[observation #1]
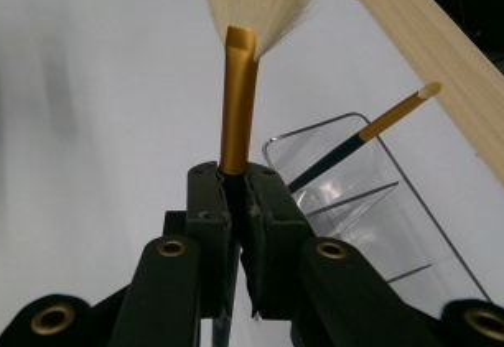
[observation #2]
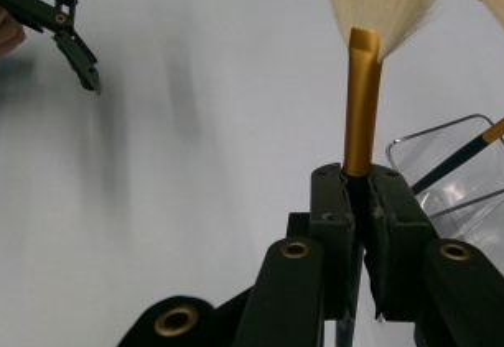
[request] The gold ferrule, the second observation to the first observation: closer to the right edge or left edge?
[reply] left edge
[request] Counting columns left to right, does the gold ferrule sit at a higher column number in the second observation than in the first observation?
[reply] yes
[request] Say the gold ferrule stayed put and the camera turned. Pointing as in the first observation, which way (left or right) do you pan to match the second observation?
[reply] left
